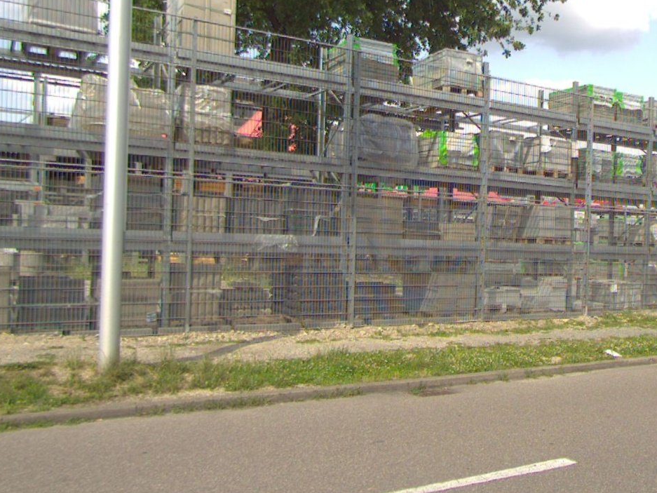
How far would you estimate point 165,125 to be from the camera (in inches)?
398

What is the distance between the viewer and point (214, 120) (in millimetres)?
10403

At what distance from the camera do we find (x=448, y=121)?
1345cm

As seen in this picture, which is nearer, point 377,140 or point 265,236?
point 265,236

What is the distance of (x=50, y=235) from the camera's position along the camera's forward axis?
9472 millimetres

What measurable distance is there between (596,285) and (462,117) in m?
4.54

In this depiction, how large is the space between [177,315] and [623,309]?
858 cm

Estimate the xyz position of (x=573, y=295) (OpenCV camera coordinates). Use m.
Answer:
(5.07, 0.98, 13.77)

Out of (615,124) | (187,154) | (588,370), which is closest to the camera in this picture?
(588,370)

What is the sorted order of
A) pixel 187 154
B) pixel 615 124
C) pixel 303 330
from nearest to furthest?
pixel 187 154, pixel 303 330, pixel 615 124

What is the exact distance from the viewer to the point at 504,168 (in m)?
13.7

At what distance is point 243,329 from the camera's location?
388 inches

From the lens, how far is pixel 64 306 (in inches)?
366

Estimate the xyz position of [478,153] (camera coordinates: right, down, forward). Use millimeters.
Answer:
(2600, -1535, 11674)

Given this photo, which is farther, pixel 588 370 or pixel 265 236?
pixel 265 236

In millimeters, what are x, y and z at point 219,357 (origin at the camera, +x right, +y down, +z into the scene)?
(-1149, 1153, 7694)

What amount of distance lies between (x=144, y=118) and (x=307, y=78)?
257cm

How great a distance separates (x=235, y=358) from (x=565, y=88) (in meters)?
8.31

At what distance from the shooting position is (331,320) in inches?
422

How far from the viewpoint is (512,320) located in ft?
39.1

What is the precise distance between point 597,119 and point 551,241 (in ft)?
8.95

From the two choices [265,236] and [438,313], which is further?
[438,313]

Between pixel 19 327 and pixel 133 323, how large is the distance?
57.8 inches
